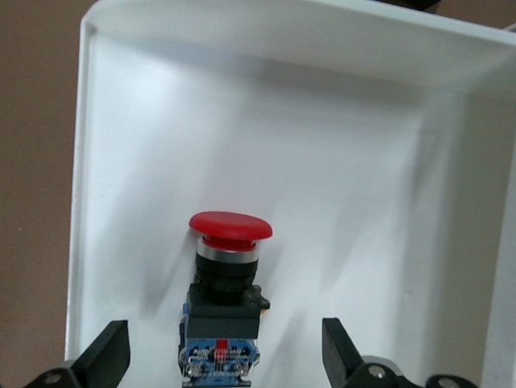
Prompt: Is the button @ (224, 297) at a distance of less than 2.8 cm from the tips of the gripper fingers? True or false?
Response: true

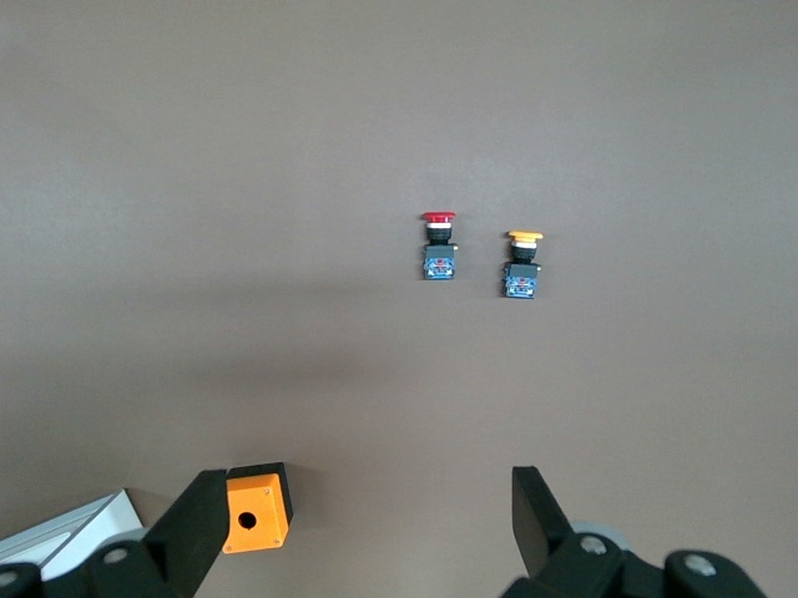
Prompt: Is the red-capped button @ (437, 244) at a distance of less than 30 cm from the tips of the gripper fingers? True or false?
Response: false

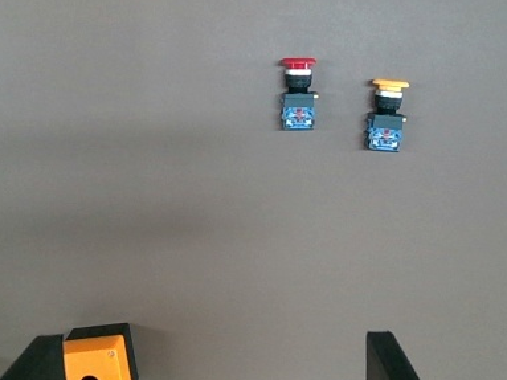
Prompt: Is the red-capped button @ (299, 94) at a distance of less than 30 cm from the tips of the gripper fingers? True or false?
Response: false

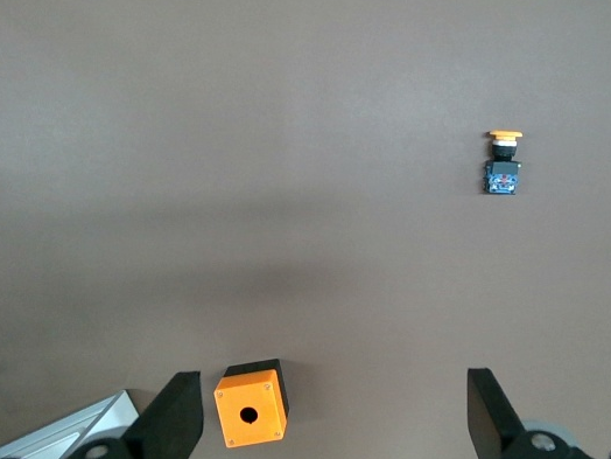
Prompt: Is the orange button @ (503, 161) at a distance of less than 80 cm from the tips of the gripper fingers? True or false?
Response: true

